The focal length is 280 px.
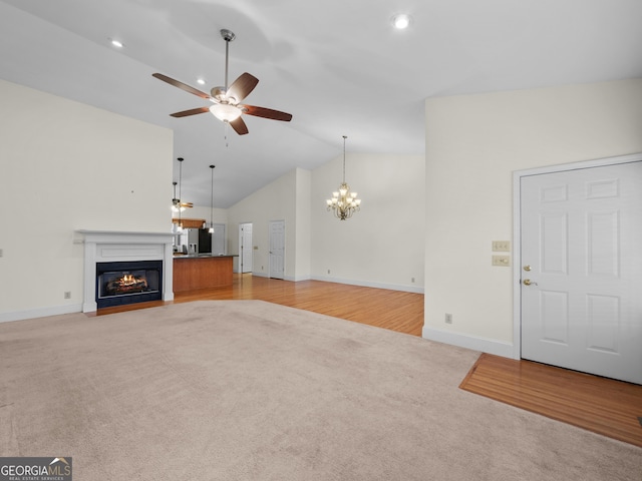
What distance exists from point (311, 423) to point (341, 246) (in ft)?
22.6

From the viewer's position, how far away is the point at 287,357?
3.17m

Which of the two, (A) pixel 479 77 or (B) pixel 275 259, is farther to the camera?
(B) pixel 275 259

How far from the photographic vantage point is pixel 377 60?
120 inches

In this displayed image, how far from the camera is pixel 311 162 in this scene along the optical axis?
348 inches

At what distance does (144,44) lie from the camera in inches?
140

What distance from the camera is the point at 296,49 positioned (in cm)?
311

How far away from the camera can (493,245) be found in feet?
11.0

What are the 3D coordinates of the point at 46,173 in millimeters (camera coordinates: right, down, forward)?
(-4679, -1138, 4738)

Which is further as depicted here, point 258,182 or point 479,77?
point 258,182

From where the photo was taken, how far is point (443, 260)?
3.70 m

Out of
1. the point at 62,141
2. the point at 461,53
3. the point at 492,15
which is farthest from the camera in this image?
the point at 62,141

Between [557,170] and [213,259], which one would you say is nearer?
[557,170]

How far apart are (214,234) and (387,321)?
8982 mm

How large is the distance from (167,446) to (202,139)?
642 centimetres

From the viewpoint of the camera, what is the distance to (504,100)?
3.26 m

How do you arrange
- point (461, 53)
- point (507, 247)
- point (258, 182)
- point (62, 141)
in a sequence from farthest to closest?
point (258, 182)
point (62, 141)
point (507, 247)
point (461, 53)

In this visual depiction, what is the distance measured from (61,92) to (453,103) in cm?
626

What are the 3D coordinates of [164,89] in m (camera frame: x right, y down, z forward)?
(-2.69, -2.59, 4.76)

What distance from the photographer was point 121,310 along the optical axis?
17.2 feet

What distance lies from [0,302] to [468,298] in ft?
22.8

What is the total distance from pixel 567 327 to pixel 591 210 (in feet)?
4.02

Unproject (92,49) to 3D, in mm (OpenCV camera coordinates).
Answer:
(-3112, -2606, 3789)
